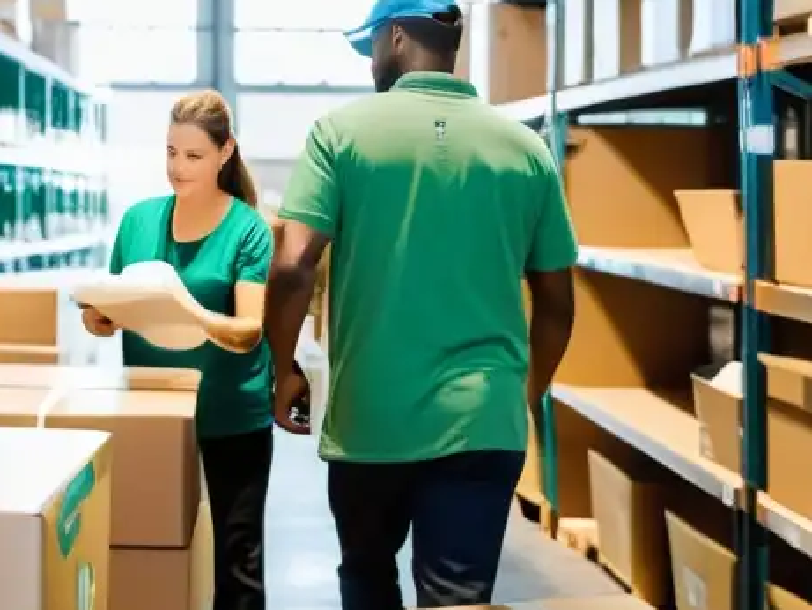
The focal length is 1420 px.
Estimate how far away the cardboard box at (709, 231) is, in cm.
464.8
